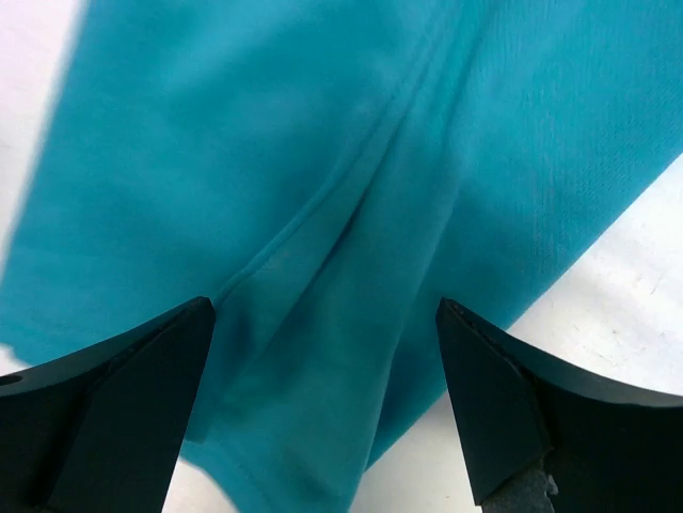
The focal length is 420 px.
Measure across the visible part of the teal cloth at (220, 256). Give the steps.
Physical size: about 22.1 cm
Edge pixels: (10, 256), (578, 256)
Size in the image = 578 - 10 = 568 px
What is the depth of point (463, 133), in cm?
13.4
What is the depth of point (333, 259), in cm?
15.4
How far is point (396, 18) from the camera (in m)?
0.126
